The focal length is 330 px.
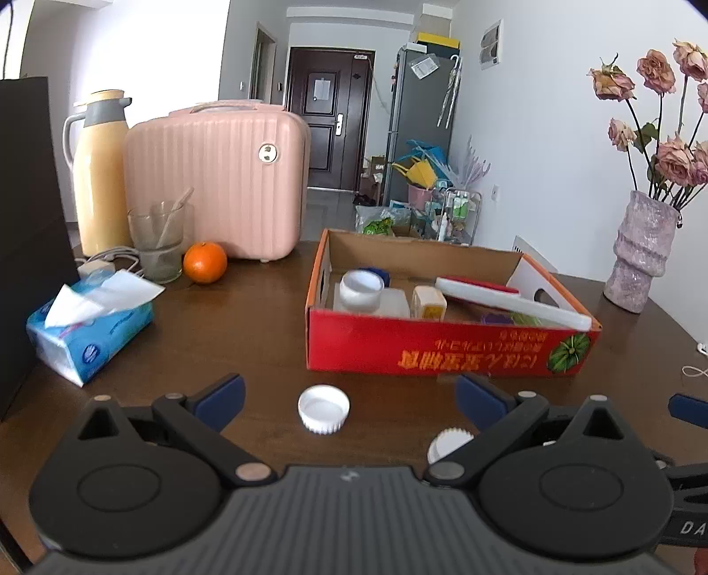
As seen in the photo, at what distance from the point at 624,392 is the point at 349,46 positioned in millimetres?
4993

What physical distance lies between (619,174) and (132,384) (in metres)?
1.30

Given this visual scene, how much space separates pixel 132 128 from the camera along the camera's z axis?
15.61 inches

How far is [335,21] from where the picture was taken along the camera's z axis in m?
3.47

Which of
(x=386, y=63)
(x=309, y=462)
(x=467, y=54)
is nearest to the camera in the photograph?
(x=309, y=462)

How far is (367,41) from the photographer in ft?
12.01

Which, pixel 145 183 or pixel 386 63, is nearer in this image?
pixel 145 183

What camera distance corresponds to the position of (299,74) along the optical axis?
3.95 m

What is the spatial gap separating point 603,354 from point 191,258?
0.62 metres

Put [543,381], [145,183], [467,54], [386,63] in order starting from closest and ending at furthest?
1. [543,381]
2. [145,183]
3. [467,54]
4. [386,63]

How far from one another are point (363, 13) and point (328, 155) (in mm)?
2236

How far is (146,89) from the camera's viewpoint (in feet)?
6.82

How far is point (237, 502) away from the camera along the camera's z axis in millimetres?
48

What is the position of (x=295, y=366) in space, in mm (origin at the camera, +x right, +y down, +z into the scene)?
(-56, 73, 326)

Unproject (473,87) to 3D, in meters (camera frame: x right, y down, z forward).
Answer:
(0.978, -1.657, 2.137)

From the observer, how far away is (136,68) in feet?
6.45

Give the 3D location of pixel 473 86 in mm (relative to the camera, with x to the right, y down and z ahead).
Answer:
(978, -1673, 2139)

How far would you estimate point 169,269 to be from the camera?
44.0 centimetres

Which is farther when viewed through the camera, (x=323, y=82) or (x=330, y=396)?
(x=323, y=82)

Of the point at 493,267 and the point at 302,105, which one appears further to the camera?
the point at 302,105

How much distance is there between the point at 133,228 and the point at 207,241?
131mm

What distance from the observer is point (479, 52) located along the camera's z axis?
1941mm

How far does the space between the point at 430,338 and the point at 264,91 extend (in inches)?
166.50
